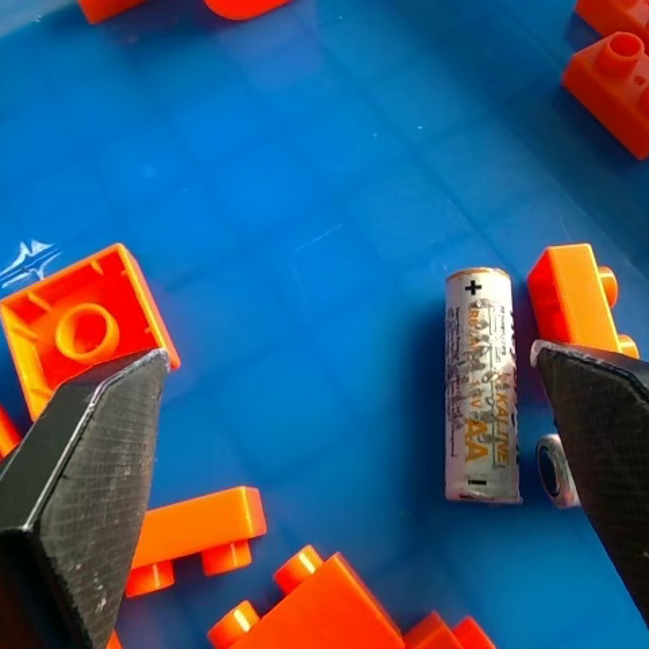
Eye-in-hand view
<question>What gripper opening do I need for the battery at (480,330)?</question>
<answer>1.3 centimetres</answer>
<question>From end to end, how long is the battery at (480,330)?</question>
<answer>4.7 centimetres</answer>
<question>How far would I have to move to get from the blue bin at (298,168) to the battery at (480,330) in a straight line?</question>
<answer>6.6 centimetres</answer>
<question>How far away does the blue bin sit from the point where this was shot?</question>
<answer>14.2 centimetres</answer>
